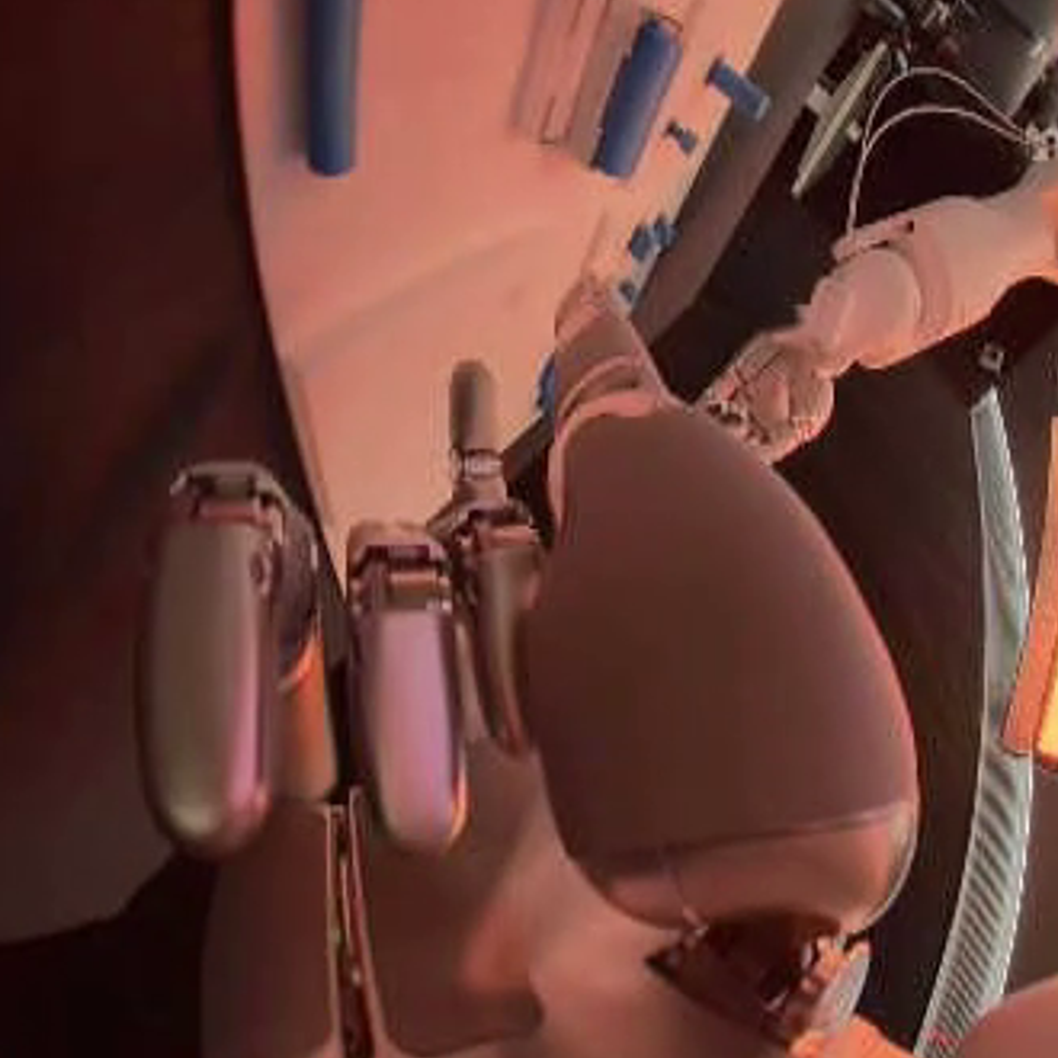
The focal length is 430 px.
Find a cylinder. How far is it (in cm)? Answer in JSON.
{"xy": [639, 94], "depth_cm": 16.1}
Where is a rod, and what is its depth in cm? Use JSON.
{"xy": [325, 49], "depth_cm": 7.2}
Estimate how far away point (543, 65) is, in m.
0.141
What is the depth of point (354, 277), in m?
0.145
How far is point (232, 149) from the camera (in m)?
0.081
